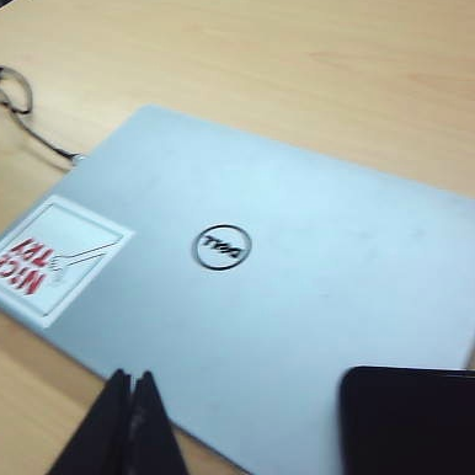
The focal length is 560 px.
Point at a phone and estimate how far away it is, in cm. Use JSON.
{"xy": [409, 420], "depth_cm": 27.3}
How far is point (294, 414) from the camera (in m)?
0.297
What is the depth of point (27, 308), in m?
0.375
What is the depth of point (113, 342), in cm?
34.6
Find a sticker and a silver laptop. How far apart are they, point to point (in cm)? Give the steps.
Sticker: pixel (51, 256), depth ~ 40.5 cm
Silver laptop: pixel (236, 265), depth ~ 37.3 cm
Gap across the image ~ 13.2 cm
Depth gap = 40.5 - 37.3 = 3.2 cm
Total distance = sqrt(gap across the image**2 + depth gap**2) = sqrt(13.2**2 + 3.2**2) = 13.6 cm
